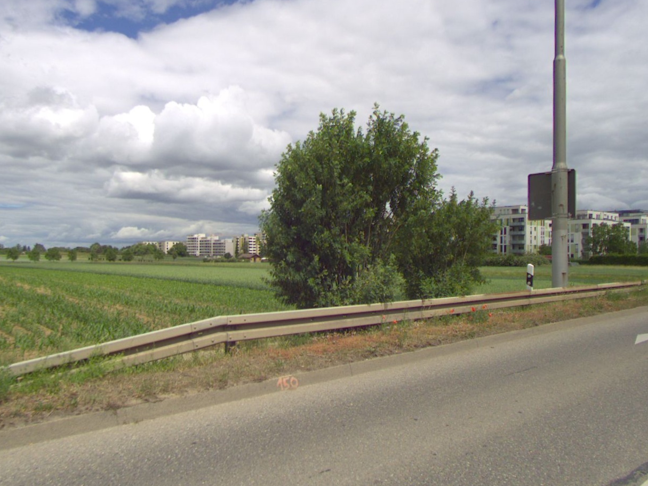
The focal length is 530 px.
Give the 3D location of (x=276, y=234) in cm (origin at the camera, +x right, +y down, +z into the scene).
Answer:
(-75, -12, 813)

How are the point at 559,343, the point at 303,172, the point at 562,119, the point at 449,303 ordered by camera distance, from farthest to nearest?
the point at 562,119 > the point at 449,303 > the point at 559,343 > the point at 303,172

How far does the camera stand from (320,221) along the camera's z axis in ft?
27.5

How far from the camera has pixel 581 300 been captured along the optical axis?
540 inches

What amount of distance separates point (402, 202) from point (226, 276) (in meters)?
42.0

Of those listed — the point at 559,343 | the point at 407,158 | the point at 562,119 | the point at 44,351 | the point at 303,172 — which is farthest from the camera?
the point at 562,119

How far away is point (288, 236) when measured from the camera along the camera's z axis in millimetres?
8139

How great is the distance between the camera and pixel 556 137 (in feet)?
47.1

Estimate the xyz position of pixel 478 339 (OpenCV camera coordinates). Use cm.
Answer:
(241, 146, 860)

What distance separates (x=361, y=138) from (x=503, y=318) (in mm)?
4372

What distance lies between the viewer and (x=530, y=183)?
605 inches

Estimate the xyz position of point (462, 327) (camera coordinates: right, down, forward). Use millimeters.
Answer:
(2281, 1342, 9058)

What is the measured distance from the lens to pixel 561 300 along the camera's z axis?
12.9 m

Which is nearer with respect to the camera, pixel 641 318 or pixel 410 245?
pixel 410 245

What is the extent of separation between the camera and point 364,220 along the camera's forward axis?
8365 millimetres

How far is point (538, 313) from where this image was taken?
35.9 feet

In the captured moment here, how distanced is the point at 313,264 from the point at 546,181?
31.5 ft

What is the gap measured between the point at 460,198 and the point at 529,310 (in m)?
2.63

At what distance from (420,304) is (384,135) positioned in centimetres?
280

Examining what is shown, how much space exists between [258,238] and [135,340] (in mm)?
6336

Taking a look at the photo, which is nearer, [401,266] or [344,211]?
[344,211]

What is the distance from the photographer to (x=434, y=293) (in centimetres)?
1028

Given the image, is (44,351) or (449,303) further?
(44,351)
